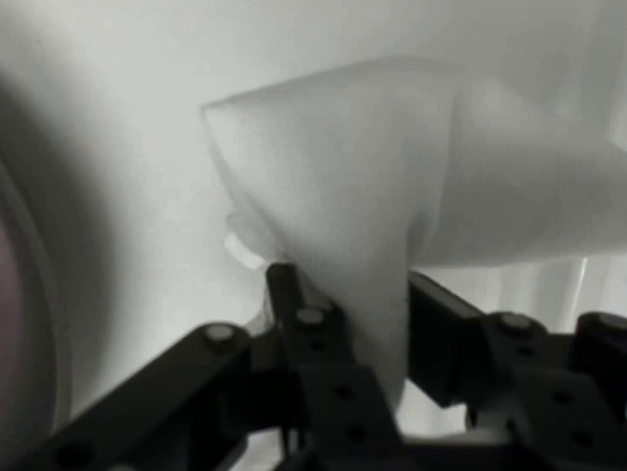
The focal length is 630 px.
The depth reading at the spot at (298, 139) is 0.163 m.
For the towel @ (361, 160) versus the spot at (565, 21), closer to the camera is the towel @ (361, 160).
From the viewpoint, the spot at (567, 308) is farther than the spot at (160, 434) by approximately 0.193 m.
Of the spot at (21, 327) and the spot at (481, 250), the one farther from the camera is the spot at (21, 327).
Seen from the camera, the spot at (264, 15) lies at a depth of 0.254 m.
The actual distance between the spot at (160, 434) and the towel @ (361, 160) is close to 0.091 m.
